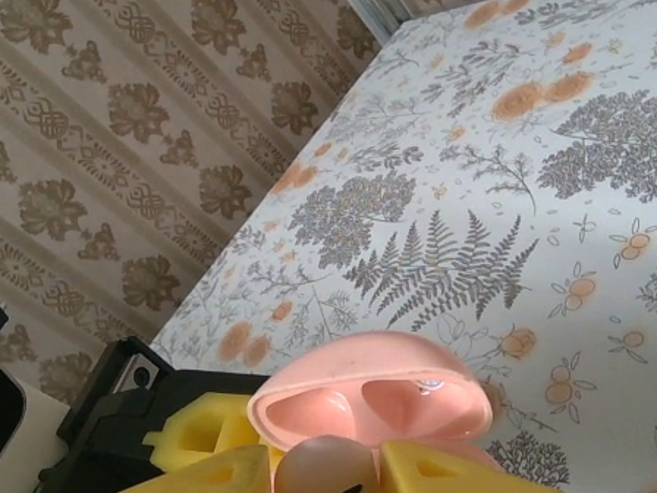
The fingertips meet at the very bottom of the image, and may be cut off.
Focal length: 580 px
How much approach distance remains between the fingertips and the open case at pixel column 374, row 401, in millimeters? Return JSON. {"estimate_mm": 15}
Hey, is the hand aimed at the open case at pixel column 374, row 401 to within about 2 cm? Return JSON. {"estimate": true}
